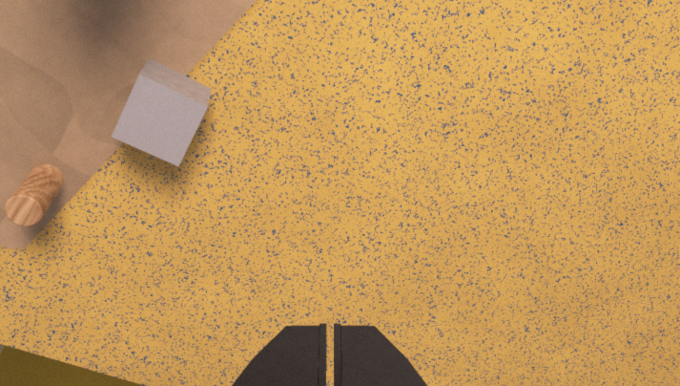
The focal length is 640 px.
How far is the cylinder at (34, 195) from where the picture was taken? -> Roughly 35.2 cm from the viewpoint.
Estimate, in the real 3D scene, the distance from the cube at (162, 112) to the cylinder at (34, 195). -> roughly 8.4 cm
Tell me if the cube at (162, 112) is farther away than the point at (676, 327). -> No
Which is closer: the point at (383, 275), the point at (37, 367)? -> The point at (383, 275), it seems.
What's the camera's distance to the point at (569, 56)? -> It's 40.5 cm away.
I want to know how far the point at (253, 44) is from the point at (2, 199). -> Roughly 18.1 cm in a straight line.
Please report the distance between the lens and the point at (253, 44). -> The camera is 37.8 cm from the point at (253, 44).
